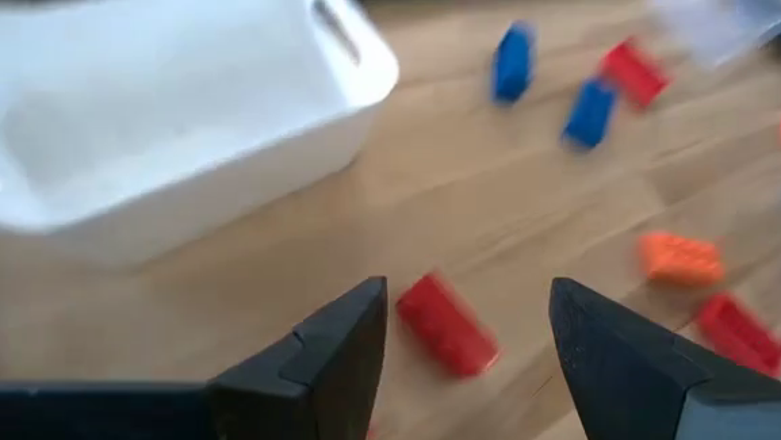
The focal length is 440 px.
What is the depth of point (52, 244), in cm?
24.0
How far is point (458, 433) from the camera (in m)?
0.266
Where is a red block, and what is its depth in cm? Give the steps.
Location: (437, 316)
Endpoints: (413, 287), (482, 371)
Size in the image = sqrt((482 - 413)^2 + (371 - 287)^2) = 109 px
Actual size ≈ 6.2 cm
Depth = focal length * actual size / size in the image = 440 * 6.2 / 109 = 25.0 cm
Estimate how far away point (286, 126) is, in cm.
30.2
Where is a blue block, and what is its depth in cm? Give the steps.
Location: (585, 130)
Endpoints: (574, 104), (608, 119)
Size in the image = sqrt((608 - 574)^2 + (119 - 104)^2) = 37 px
Actual size ≈ 3.3 cm
Depth = focal length * actual size / size in the image = 440 * 3.3 / 37 = 39.2 cm
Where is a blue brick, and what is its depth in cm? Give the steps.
Location: (512, 58)
Endpoints: (512, 25), (512, 103)
Size in the image = 103 - 25 = 78 px
Actual size ≈ 7.0 cm
Depth = focal length * actual size / size in the image = 440 * 7.0 / 78 = 39.5 cm
